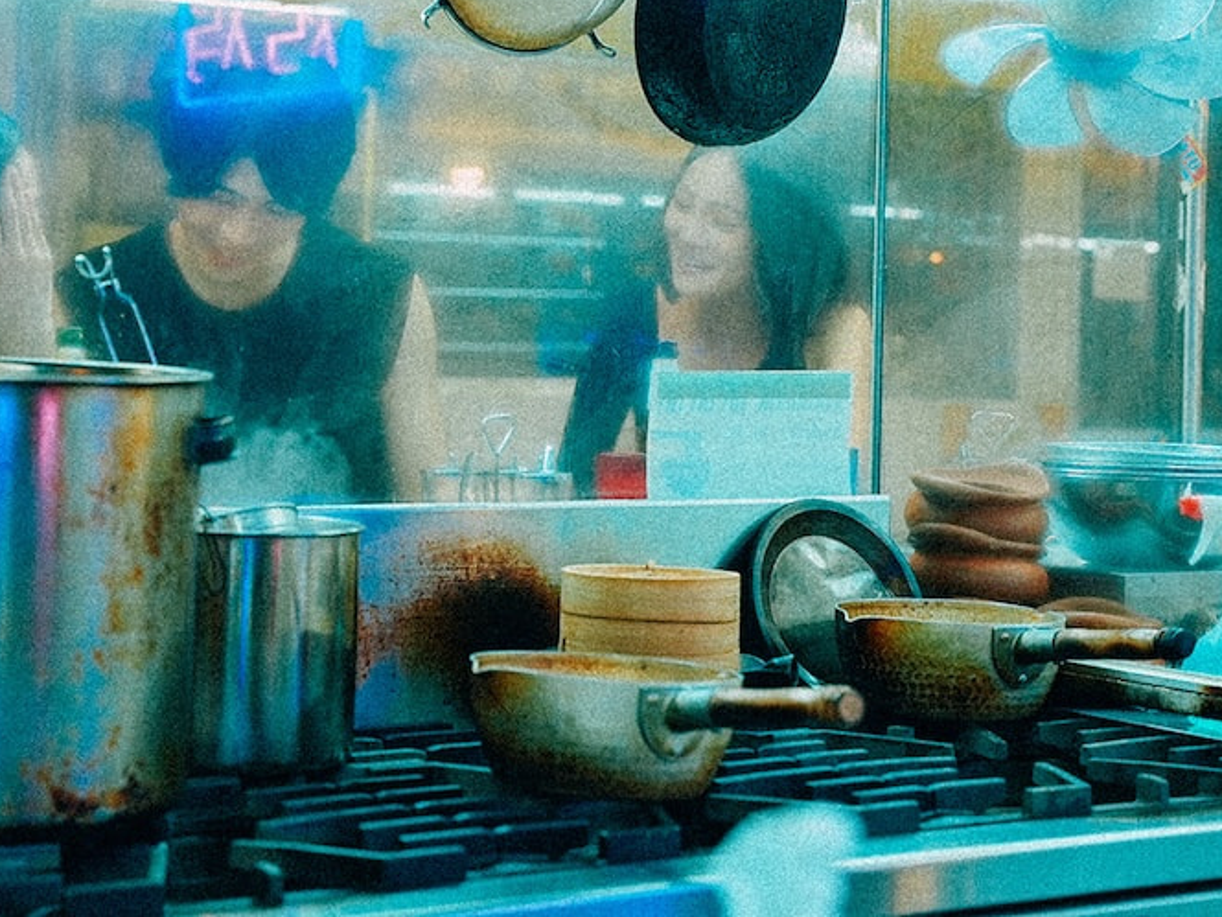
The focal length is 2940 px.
how far away is the smaller stainless steel pot at pixel (626,720) from the stacked bamboo steamer at pixel (654,612)
Answer in a sentence.
The smaller stainless steel pot at pixel (626,720) lies at a distance from the stacked bamboo steamer at pixel (654,612) of about 26 cm.
What is the true length of the stacked bamboo steamer at pixel (654,612), not its size in pixels? Answer in a sentence.
At its longest, the stacked bamboo steamer at pixel (654,612) measures roughly 15 cm.
